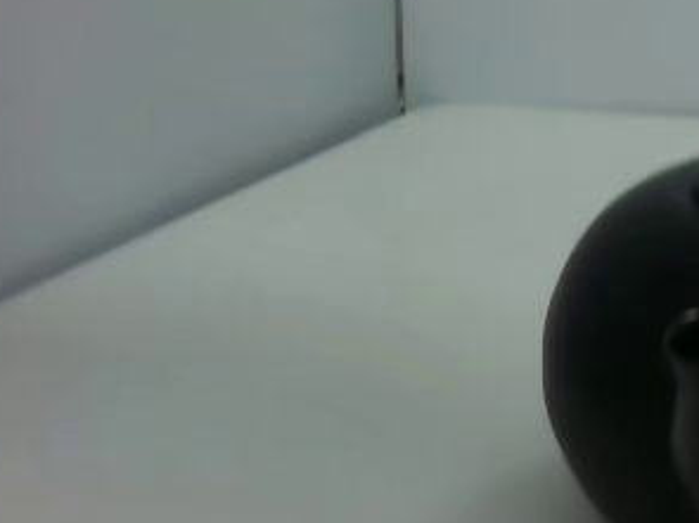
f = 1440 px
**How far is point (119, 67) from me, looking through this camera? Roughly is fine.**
58 centimetres

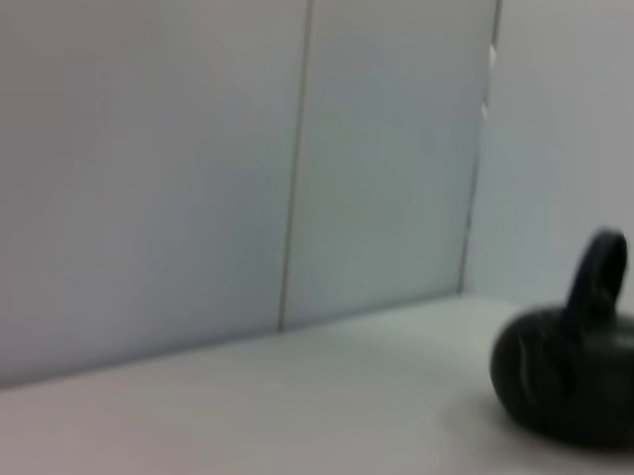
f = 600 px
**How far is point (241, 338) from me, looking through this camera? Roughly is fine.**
62 centimetres

